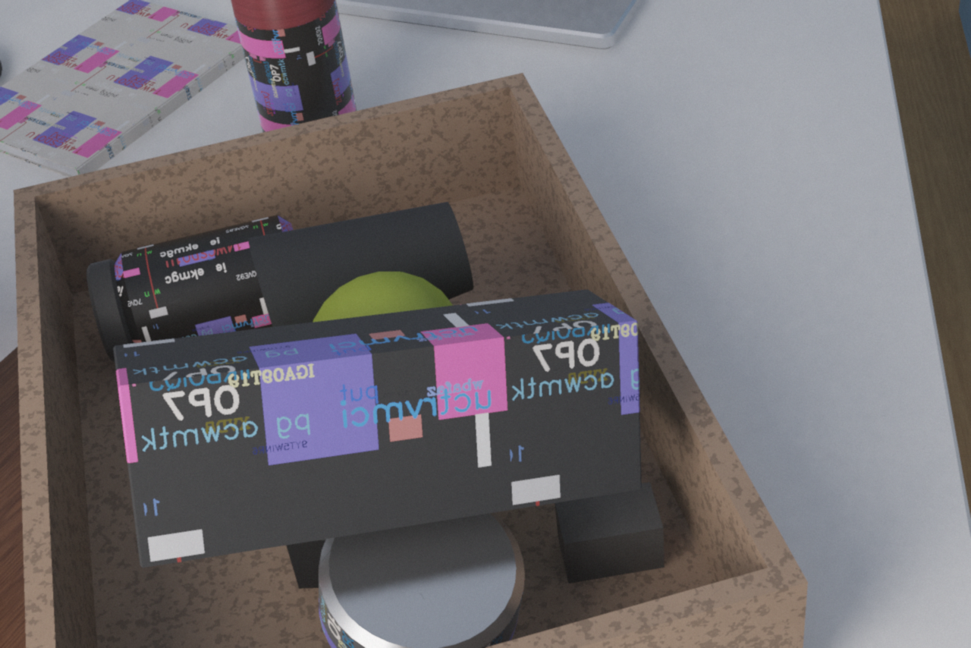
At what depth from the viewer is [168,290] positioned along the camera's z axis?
76.8cm

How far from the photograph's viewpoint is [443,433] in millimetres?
574

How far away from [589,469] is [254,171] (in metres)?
0.334

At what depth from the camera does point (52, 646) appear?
1.883ft

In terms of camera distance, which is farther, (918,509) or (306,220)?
(306,220)

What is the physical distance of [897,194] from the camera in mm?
856

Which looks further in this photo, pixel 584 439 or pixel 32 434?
pixel 32 434

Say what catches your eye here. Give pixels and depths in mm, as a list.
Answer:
- can [422, 586]: 589 mm
- book [111, 86]: 1020 mm

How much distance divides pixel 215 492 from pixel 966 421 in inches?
45.51

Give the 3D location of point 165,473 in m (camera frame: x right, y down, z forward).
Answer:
(-0.121, 0.057, 0.547)

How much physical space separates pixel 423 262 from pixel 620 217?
0.192m

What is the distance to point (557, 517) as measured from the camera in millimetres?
664

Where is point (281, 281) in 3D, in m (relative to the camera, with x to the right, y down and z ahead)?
(-0.098, -0.021, 0.699)

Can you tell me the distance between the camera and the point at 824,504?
2.249ft

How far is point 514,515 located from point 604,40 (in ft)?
1.402

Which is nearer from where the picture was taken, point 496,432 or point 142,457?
point 142,457

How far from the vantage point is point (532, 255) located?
0.843m

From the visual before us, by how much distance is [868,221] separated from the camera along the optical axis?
0.840 m
